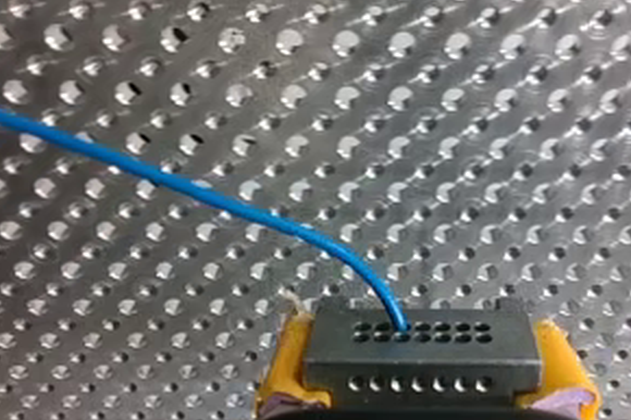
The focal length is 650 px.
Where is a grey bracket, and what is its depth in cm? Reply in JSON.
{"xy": [464, 362], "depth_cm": 12.0}
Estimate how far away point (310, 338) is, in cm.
12.7
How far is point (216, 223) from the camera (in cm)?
27.3
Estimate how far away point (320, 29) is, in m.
0.231
